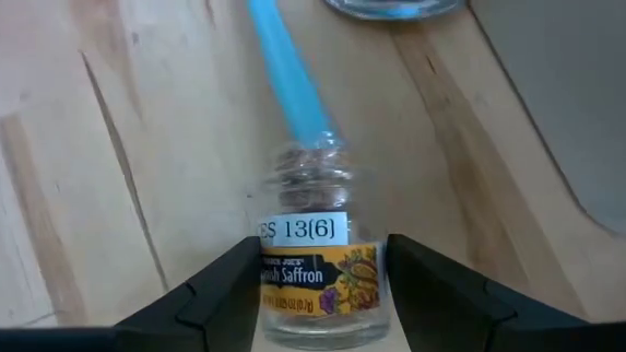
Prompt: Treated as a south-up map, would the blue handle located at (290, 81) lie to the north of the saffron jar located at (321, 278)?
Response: No.

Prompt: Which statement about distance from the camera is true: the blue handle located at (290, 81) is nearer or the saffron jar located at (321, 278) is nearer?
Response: The saffron jar is nearer.

